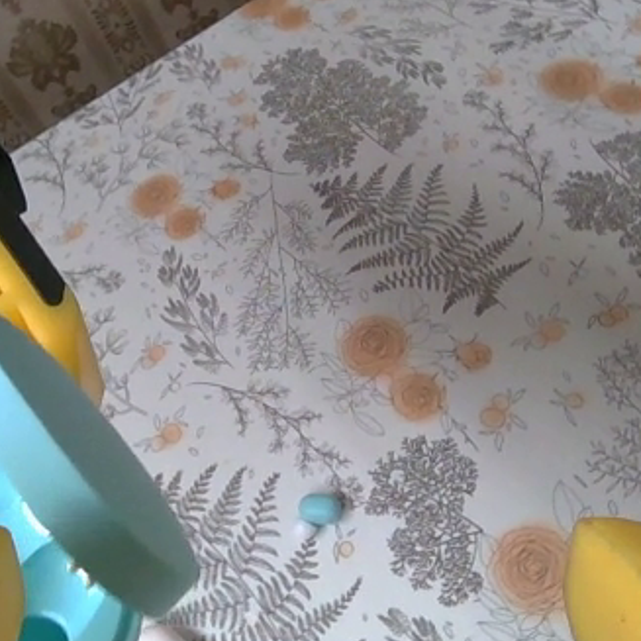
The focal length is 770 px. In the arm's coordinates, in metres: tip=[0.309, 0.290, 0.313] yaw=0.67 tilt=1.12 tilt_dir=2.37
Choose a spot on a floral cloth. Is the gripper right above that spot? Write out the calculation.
Floral cloth: at (498, 238)
Spot straight below the gripper: below the picture
Error right in the picture: about 0.061 m
Error up in the picture: about 0.270 m
Picture right, in the arm's axes = (cos(yaw), sin(yaw)) = (cos(0.67), sin(0.67)) = (0.784, 0.621)
Picture up, in the arm's axes = (-sin(yaw), cos(yaw)) = (-0.621, 0.784)
Move = error right * picture right + error up * picture up = 0.061 * (0.784, 0.621) + 0.270 * (-0.621, 0.784) = (-0.120, 0.250) m
Goal = tip + move = (0.309, 0.290) + (-0.120, 0.250) = (0.189, 0.540) m
Length of the move = sqrt((-0.120)^2 + 0.250^2) = 0.277 m
Lined up (within 0.02 m)? 0.277 >= 0.02, so no
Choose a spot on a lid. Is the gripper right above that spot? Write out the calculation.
Lid: at (40, 428)
Spot straight below the gripper: below the picture
Error right in the picture: about -0.032 m
Error up in the picture: about 0.016 m
Picture right, in the arm's axes = (cos(yaw), sin(yaw)) = (cos(0.67), sin(0.67)) = (0.784, 0.621)
Picture up, in the arm's axes = (-sin(yaw), cos(yaw)) = (-0.621, 0.784)
Move = error right * picture right + error up * picture up = -0.032 * (0.784, 0.621) + 0.016 * (-0.621, 0.784) = (-0.035, -0.007) m
Goal = tip + move = (0.309, 0.290) + (-0.035, -0.007) = (0.274, 0.283) m
Length of the move = sqrt((-0.035)^2 + (-0.007)^2) = 0.036 m
Lined up (within 0.02 m)? 0.036 >= 0.02, so no
